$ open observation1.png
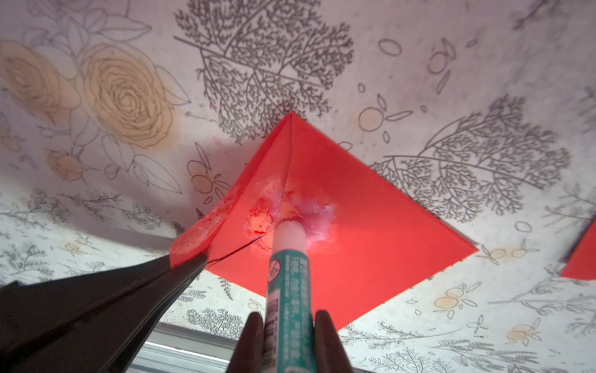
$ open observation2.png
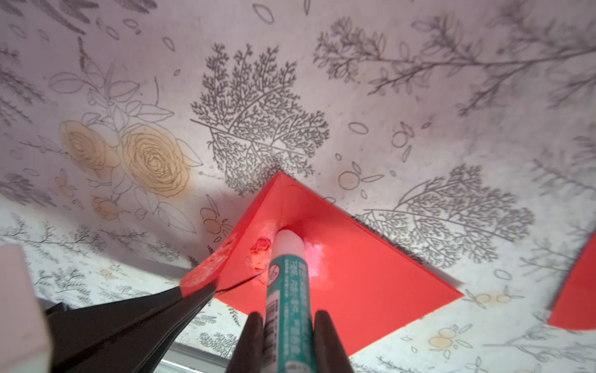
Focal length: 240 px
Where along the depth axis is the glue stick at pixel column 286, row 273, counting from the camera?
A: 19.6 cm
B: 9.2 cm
B

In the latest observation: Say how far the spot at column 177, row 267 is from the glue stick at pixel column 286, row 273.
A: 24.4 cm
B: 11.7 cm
B

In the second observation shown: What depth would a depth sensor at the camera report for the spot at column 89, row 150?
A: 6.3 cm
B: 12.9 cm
B

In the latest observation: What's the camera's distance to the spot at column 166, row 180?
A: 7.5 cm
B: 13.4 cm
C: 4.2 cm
B

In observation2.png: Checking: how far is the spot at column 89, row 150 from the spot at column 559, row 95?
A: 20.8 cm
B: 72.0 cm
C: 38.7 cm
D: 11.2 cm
A

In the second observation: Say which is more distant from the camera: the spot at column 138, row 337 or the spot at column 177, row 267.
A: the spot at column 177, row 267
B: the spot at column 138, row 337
A

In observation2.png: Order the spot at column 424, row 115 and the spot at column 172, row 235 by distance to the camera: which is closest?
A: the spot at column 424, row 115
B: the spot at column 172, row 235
A

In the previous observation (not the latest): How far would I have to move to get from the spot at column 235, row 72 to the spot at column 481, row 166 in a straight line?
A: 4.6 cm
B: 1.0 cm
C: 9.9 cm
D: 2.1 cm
C

